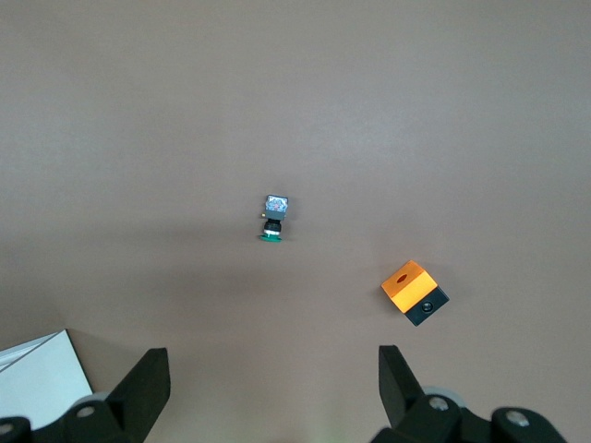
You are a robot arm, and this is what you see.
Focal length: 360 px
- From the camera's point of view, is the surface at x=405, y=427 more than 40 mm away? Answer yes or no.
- yes
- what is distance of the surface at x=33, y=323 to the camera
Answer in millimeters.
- Around 659 mm.
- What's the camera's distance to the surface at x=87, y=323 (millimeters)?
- Close to 659 mm.
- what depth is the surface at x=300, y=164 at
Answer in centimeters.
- The surface at x=300, y=164 sits about 61.6 cm away.
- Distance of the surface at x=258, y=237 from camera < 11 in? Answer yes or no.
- no
